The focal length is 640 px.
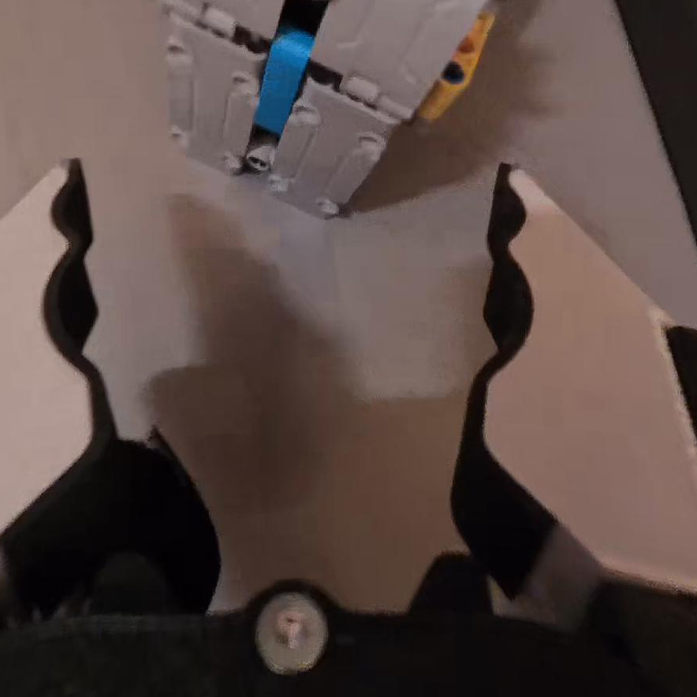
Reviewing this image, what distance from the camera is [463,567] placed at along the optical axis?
0.216 ft

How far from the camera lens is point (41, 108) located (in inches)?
7.03

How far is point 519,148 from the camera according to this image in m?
0.22

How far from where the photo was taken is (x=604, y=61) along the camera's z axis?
0.756ft

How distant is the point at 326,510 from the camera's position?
0.628ft

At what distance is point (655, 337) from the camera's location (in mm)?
91

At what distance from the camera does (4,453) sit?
0.234 feet

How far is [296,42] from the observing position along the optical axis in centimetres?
11.7

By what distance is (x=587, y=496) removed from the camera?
0.07 metres
